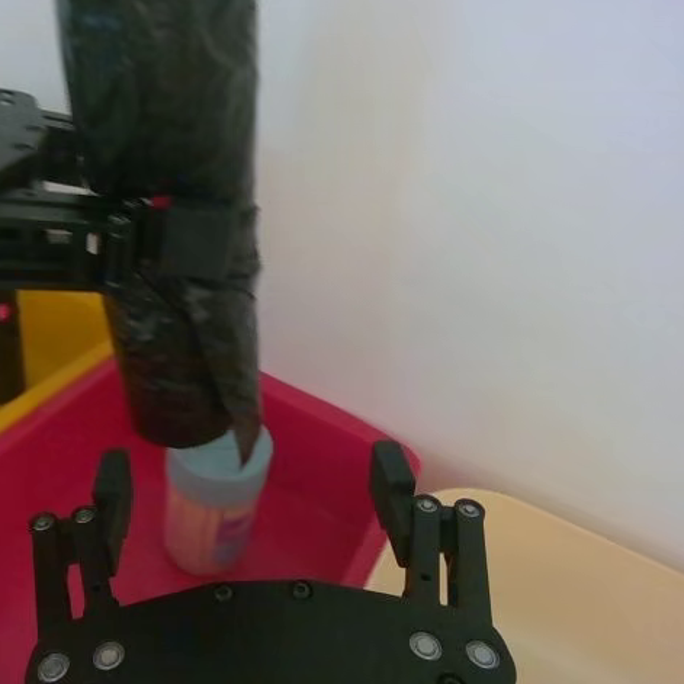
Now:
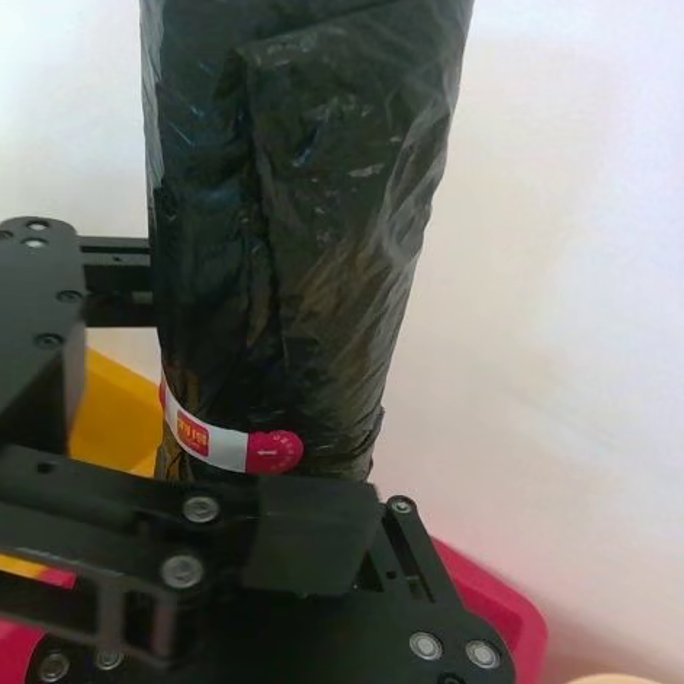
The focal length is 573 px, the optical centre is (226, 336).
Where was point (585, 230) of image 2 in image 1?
[435, 126]
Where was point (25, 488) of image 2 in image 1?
[13, 210]
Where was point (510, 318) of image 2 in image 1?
[386, 205]
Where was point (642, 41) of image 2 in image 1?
out of view
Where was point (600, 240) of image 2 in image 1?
[445, 134]
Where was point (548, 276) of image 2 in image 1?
[411, 166]
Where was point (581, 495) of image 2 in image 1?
[442, 350]
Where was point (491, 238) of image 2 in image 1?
[369, 138]
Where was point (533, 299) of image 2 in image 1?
[401, 187]
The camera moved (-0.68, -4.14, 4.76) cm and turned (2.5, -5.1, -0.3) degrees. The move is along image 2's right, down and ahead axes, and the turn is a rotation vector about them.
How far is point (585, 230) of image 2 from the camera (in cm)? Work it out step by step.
Same point in image 1: (435, 126)
Lens distortion: small
With the camera's turn undone = (435, 126) rotated by (-2.5, 5.1, 0.3) degrees = (492, 148)
Shift in x = 492 − 585 = -93 px
Pixels from centre = 492 − 226 = 266 px
Depth = (focal length × move right − pixels from centre × move ahead) / shift = (573 × (-0.68) − 266 × 4.76) / (-93) = (-389.64 − 1266.16) / (-93) = -1655.8 / (-93) = 17.8 cm
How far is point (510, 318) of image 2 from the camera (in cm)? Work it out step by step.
Same point in image 1: (386, 205)
Lens distortion: small
With the camera's turn undone = (386, 205) rotated by (-2.5, 5.1, 0.3) degrees = (441, 229)
Shift in y = 229 − 318 = -89 px
Pixels from centre = 229 − 336 = -107 px
Depth = (focal length × move down − pixels from centre × move ahead) / shift = (573 × (-4.14) − (-107) × 4.76) / (-89) = (-2372.22 − (-509.32)) / (-89) = -1862.9 / (-89) = 20.9 cm
